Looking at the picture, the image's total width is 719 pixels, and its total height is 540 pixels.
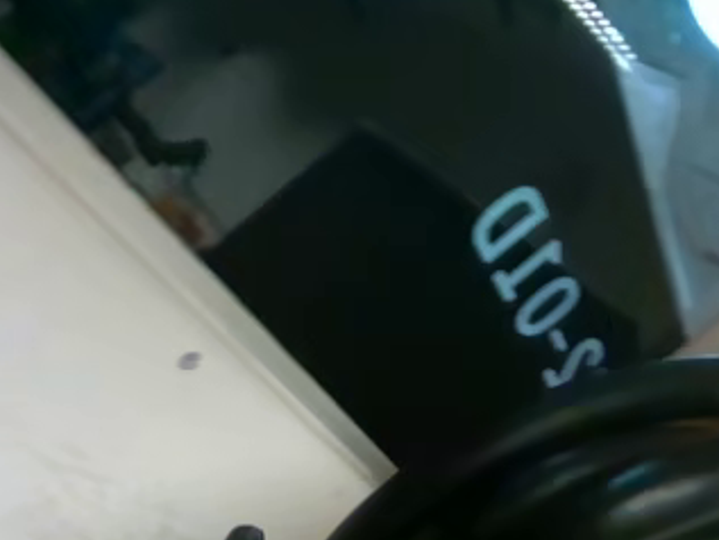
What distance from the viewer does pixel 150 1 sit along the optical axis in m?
0.524

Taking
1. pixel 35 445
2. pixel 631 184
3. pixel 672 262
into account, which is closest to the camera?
pixel 35 445

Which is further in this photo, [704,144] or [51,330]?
[704,144]

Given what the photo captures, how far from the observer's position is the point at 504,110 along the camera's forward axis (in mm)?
720

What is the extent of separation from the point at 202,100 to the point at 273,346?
0.251 metres

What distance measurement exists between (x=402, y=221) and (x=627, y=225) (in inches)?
12.55

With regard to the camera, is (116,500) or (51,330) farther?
(116,500)

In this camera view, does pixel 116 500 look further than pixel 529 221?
No

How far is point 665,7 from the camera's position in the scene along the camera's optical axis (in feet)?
2.469

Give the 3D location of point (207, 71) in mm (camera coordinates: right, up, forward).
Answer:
(-117, 152, 567)

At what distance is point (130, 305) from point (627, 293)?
647mm

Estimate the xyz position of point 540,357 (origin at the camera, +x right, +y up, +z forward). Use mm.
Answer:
(228, -111, 942)

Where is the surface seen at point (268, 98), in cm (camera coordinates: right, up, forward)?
(-7.4, 13.8, 60.1)

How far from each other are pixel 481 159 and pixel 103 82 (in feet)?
1.210

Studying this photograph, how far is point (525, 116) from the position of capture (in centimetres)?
73.7

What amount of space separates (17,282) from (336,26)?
31.8 centimetres

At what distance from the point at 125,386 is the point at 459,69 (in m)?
0.405

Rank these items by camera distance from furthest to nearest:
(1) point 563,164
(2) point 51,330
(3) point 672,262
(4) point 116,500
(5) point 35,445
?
(3) point 672,262
(1) point 563,164
(4) point 116,500
(5) point 35,445
(2) point 51,330

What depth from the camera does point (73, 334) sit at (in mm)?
568

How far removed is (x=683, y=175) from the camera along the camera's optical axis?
0.896 meters

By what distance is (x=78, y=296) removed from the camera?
55.4 centimetres

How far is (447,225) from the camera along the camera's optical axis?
75.8 cm

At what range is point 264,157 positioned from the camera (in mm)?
624
